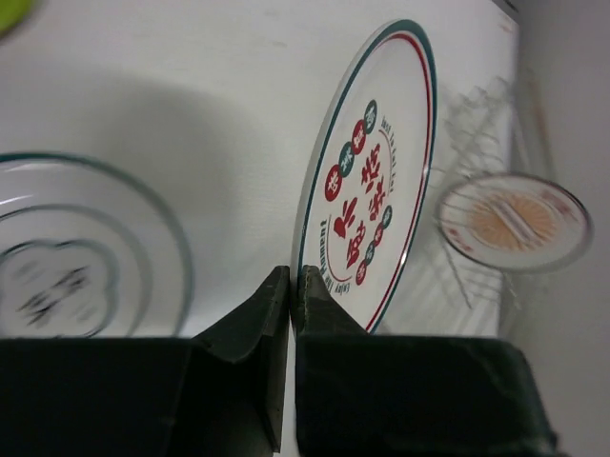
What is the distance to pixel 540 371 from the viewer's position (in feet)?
2.374

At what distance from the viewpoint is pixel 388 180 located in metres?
0.222

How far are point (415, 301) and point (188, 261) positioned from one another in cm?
33.4

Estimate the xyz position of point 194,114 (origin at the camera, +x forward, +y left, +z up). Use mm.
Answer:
(300, 91, 96)

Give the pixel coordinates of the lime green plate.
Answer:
(11, 11)

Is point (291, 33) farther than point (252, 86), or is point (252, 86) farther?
point (291, 33)

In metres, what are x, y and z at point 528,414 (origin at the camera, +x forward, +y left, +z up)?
(0.031, -0.019, -0.015)

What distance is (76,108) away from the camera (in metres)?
0.247

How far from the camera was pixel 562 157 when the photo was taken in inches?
27.18

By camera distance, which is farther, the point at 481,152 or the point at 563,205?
the point at 481,152

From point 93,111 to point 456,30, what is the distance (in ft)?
1.694

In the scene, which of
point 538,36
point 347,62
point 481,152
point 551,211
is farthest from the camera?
point 538,36

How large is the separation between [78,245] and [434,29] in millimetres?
510

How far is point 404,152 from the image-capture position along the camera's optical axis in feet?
0.744

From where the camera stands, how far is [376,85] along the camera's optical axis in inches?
6.74

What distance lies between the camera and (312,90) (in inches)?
14.81

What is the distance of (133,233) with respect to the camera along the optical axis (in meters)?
0.275

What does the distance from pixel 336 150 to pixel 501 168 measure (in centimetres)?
62.2
